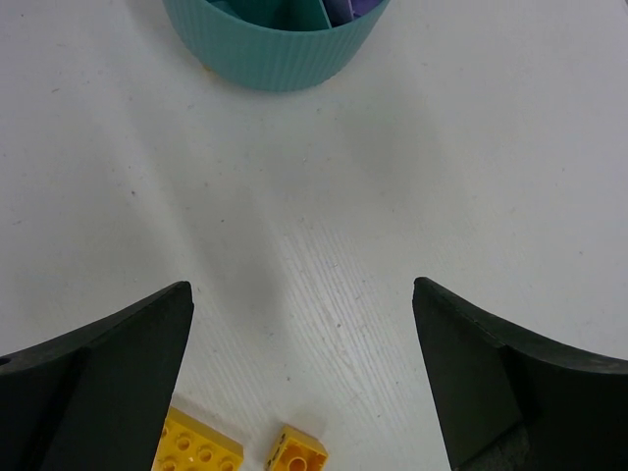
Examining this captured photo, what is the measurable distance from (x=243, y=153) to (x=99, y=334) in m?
0.208

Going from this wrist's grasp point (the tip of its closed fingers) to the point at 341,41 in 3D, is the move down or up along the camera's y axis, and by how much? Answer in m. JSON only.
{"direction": "up", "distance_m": 0.129}

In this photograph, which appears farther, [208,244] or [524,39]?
[524,39]

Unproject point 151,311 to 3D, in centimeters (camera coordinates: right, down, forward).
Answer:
(-4.8, 2.1, 11.3)

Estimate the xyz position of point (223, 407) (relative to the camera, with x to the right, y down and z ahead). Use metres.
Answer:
(-0.064, 0.118, 0.268)

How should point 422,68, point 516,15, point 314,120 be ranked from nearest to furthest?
point 314,120 < point 422,68 < point 516,15

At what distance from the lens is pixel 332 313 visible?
0.289 m

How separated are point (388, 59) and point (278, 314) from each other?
22.0 centimetres

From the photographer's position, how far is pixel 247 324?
0.904ft

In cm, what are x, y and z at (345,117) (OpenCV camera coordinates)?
(2.3, -9.4, 30.2)

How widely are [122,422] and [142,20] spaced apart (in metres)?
0.280

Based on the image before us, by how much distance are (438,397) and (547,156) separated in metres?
0.303

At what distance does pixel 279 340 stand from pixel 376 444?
10.9 centimetres

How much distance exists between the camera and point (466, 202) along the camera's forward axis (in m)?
0.320

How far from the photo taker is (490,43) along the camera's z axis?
1.101ft

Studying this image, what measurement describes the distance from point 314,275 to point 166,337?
0.172m

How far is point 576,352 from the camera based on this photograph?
0.257 feet

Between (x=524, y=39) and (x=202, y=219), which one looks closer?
(x=202, y=219)

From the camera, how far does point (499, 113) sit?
333 millimetres

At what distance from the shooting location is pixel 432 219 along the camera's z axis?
0.312 metres

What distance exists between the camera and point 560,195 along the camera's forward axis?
1.120ft

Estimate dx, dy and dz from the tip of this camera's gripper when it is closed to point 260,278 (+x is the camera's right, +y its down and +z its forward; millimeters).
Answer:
(-35, 9, 131)

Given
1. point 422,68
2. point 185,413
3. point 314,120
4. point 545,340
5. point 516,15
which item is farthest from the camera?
point 516,15

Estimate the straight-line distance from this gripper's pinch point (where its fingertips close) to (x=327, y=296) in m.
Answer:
0.143

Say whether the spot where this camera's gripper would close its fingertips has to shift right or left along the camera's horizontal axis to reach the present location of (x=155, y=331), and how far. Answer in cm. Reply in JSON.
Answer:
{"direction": "left", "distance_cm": 4.2}

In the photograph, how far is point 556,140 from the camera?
0.344 meters

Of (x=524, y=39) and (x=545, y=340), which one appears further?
(x=524, y=39)
